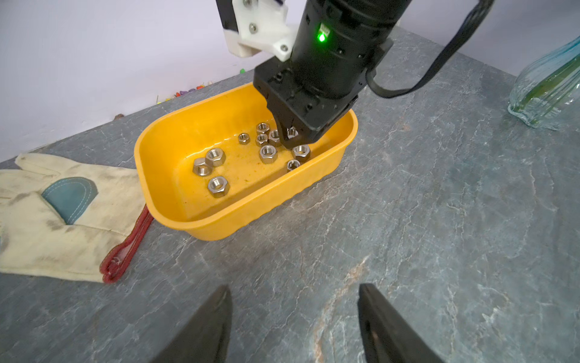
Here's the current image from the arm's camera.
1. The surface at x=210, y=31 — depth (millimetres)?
392 mm
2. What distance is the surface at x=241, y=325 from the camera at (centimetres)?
19.1 cm
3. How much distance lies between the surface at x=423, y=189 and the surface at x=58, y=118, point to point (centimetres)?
57.8 cm
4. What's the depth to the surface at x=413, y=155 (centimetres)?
30.5 cm
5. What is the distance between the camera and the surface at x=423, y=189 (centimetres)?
27.1 cm
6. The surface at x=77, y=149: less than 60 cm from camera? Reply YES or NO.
YES
